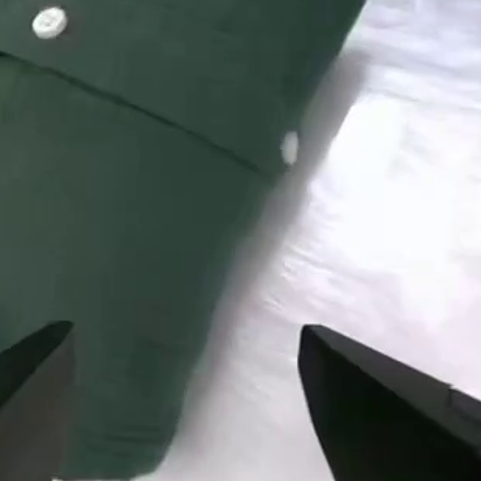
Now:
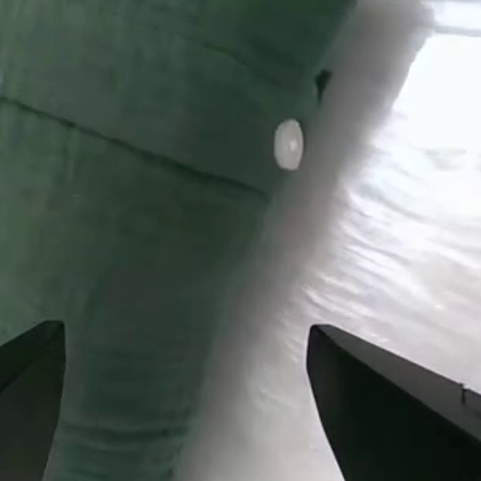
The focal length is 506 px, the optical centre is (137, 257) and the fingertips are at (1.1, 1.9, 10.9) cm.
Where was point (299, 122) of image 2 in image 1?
[298, 133]
